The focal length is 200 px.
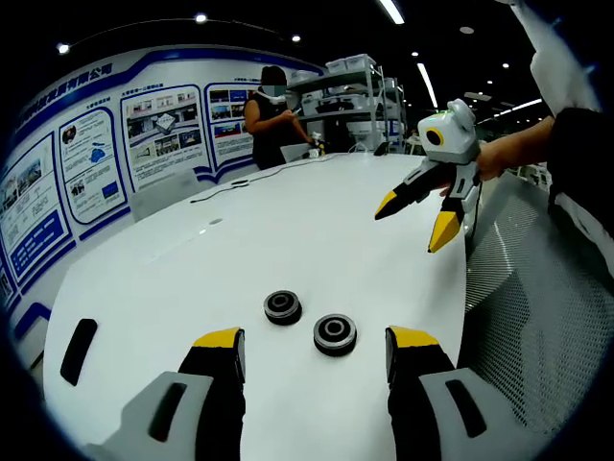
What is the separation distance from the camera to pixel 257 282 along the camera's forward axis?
0.945ft

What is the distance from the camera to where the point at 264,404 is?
0.130m

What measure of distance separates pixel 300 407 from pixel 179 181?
3.811 feet

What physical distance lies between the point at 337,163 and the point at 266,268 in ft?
3.305

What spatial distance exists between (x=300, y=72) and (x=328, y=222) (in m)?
2.932

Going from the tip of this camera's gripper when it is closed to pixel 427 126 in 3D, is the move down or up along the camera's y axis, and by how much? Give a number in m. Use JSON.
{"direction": "up", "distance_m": 0.193}

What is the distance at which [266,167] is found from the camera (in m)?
1.619

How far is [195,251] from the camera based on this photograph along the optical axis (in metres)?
0.401

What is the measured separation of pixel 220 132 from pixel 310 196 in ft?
6.754

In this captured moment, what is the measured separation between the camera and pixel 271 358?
17.7 centimetres

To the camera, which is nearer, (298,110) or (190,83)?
(190,83)

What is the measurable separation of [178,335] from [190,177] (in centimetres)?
103.7

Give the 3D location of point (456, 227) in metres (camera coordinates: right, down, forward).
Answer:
(0.151, -0.010, 0.174)

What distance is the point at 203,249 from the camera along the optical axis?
1.328ft

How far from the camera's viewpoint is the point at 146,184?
4.853ft

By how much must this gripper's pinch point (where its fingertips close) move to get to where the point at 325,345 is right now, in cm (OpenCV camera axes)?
(0.9, 4.2, 5.3)

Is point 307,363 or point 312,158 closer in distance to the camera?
point 307,363

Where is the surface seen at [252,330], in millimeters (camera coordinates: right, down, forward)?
(-68, 109, 211)

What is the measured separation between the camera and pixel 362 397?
0.130 metres

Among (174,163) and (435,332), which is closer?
(435,332)

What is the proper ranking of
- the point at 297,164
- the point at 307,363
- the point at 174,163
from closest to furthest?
the point at 307,363
the point at 297,164
the point at 174,163

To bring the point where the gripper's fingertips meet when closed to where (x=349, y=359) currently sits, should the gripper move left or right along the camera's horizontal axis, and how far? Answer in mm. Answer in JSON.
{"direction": "right", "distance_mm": 33}

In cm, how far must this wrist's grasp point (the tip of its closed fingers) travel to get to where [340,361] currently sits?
8.3

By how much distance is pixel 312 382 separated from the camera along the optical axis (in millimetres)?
150

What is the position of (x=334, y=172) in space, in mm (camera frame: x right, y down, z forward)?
(109, -306, 939)

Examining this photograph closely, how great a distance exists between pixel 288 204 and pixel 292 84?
2.674m

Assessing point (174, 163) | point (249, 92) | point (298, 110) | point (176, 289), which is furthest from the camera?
point (298, 110)
